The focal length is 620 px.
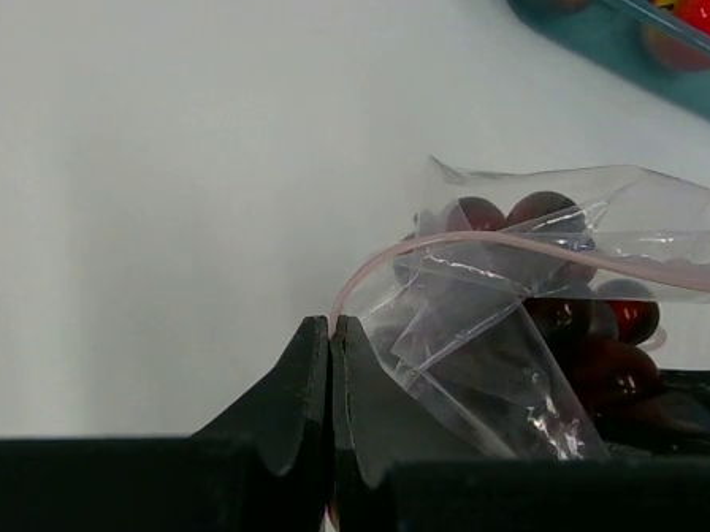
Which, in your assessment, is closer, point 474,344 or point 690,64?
point 474,344

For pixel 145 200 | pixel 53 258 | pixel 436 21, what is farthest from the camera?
pixel 436 21

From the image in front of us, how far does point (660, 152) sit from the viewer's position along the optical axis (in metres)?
0.520

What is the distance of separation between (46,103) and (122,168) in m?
0.060

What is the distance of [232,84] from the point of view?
1.334ft

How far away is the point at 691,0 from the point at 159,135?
1.388 ft

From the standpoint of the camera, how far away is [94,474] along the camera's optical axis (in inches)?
1.30

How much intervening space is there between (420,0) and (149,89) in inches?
8.96

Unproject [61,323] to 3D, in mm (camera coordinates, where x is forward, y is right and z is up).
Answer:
(330, -160, -32)

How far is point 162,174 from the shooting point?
1.222 feet

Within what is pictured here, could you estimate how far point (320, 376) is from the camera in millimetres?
104

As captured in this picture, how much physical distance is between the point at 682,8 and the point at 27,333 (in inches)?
20.66

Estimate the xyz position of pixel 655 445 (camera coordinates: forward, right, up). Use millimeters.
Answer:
(151, 72, -43)

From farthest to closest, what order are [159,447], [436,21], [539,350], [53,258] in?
[436,21]
[53,258]
[539,350]
[159,447]

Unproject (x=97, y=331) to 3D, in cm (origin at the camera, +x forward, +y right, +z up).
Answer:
(33.5, -14.2, -3.6)

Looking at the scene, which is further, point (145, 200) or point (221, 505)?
point (145, 200)

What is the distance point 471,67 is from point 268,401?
437 mm

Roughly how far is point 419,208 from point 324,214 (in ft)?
0.226

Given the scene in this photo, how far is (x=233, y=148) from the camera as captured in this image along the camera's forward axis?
0.394 m

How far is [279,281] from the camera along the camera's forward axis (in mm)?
378

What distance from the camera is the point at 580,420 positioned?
155 mm

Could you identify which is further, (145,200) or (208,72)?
(208,72)

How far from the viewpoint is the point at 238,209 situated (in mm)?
382
